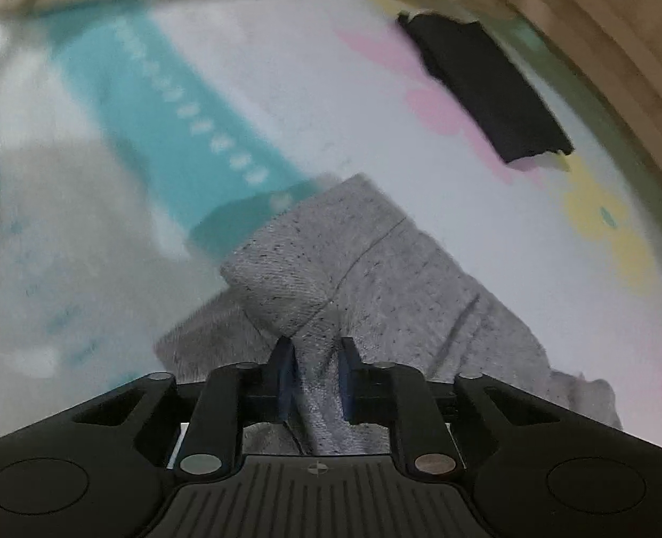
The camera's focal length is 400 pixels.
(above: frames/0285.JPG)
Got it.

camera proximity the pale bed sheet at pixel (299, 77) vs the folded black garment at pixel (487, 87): the pale bed sheet
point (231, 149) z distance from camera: 230mm
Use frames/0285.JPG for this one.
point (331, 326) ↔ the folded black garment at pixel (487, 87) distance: 419mm
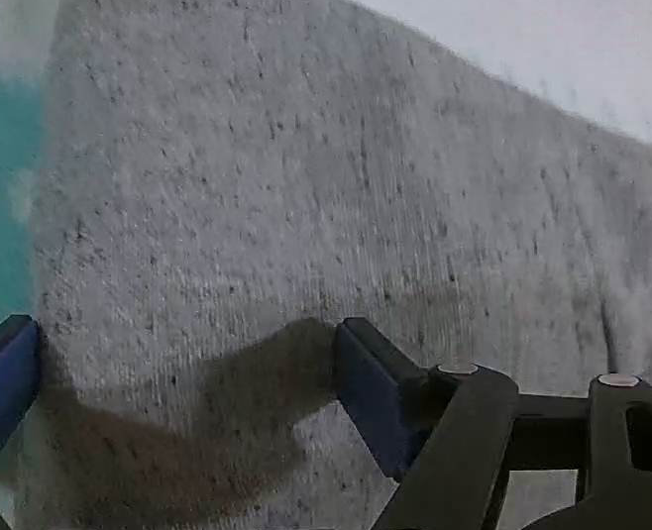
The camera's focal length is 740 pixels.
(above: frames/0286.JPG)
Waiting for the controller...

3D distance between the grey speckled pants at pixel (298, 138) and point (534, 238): 77mm
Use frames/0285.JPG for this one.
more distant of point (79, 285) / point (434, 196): point (434, 196)
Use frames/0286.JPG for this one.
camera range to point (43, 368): 135mm
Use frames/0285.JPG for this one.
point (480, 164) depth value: 354mm
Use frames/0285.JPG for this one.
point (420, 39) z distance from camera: 430mm
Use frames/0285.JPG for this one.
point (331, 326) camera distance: 152mm
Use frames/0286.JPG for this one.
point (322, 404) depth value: 161mm
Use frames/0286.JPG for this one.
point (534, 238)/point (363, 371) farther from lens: point (534, 238)
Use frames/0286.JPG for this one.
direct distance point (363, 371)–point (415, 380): 22mm
